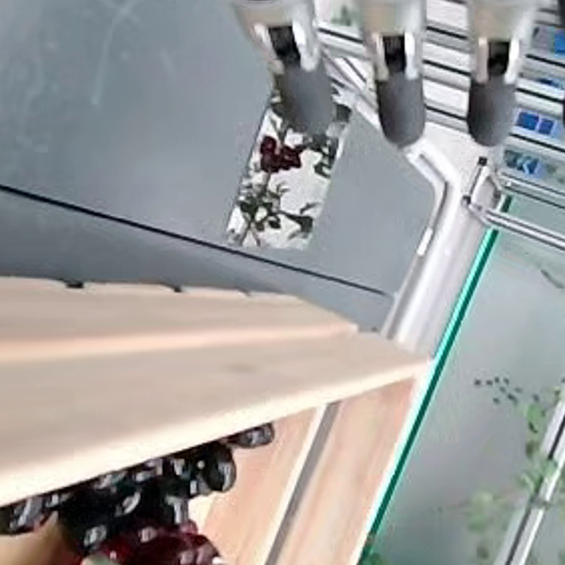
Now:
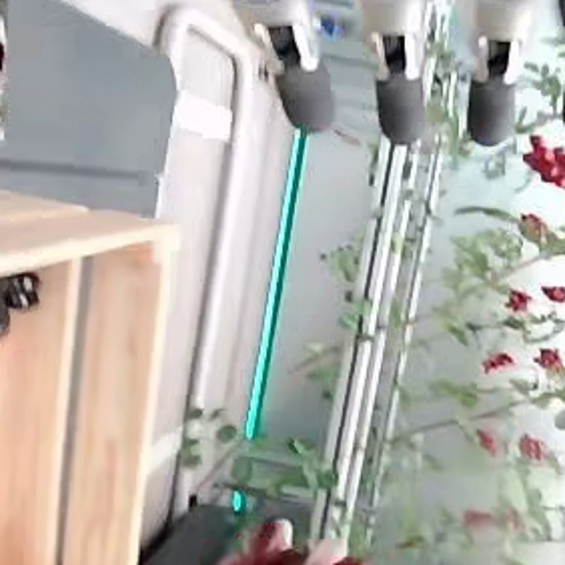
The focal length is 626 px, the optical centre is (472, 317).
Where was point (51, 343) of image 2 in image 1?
[286, 456]
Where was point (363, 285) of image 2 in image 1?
[550, 443]
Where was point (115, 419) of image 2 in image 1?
[322, 548]
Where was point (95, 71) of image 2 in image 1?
[375, 203]
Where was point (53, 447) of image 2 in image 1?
[256, 561]
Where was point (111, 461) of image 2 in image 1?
out of view
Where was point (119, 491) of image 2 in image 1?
out of view
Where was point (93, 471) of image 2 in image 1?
out of view
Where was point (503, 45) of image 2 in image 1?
on the gripper
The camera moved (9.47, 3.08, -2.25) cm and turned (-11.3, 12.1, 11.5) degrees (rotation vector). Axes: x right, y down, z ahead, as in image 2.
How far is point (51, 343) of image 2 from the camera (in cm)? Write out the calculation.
Match in image 1: (286, 456)
Lens distortion: small
With the camera's turn undone = (286, 456) rotated by (11.3, -12.1, -11.5) degrees = (161, 387)
Parallax in x = 161 − 51 = 110 px
Pixels from centre = 161 − 472 = -311 px
Depth = (focal length × move right − pixels from centre × move ahead) ÷ parallax = (626 × 9.47 − (-311) × (-2.25)) ÷ 110 = (5928.22 − 699.75) ÷ 110 = 5228.47 ÷ 110 = 47.5 cm
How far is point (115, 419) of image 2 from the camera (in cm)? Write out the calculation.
Match in image 1: (322, 548)
Lens distortion: small
With the camera's turn undone = (322, 548) rotated by (11.3, -12.1, -11.5) degrees = (225, 465)
Parallax in x = 225 − 115 = 110 px
Pixels from centre = 225 − 472 = -247 px
Depth = (focal length × move right − pixels from centre × move ahead) ÷ parallax = (626 × 9.47 − (-247) × (-2.25)) ÷ 110 = (5928.22 − 555.75) ÷ 110 = 5372.47 ÷ 110 = 48.8 cm
